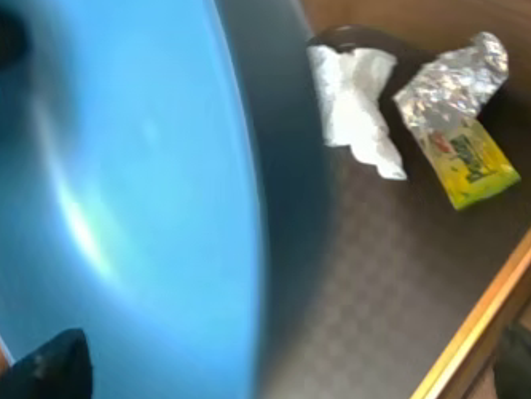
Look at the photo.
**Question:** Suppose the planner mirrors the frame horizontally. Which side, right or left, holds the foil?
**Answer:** left

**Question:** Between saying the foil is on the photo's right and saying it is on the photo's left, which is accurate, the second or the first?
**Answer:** the first

